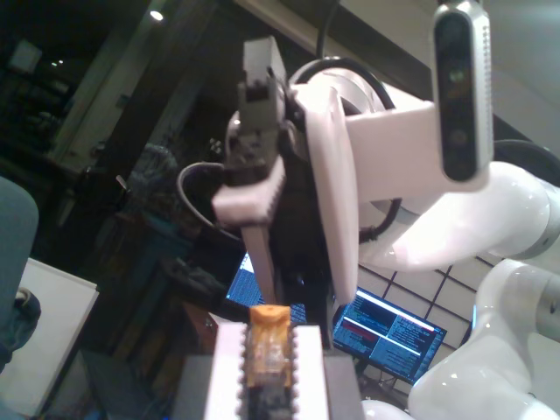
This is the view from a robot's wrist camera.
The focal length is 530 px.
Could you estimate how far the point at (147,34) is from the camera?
It's about 2.83 m away.
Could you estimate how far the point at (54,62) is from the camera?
It's about 2.82 m away.
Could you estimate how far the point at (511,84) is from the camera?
It's about 2.90 m away.
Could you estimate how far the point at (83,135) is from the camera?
It's about 2.84 m away.
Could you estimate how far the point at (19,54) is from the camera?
It's about 2.78 m away.
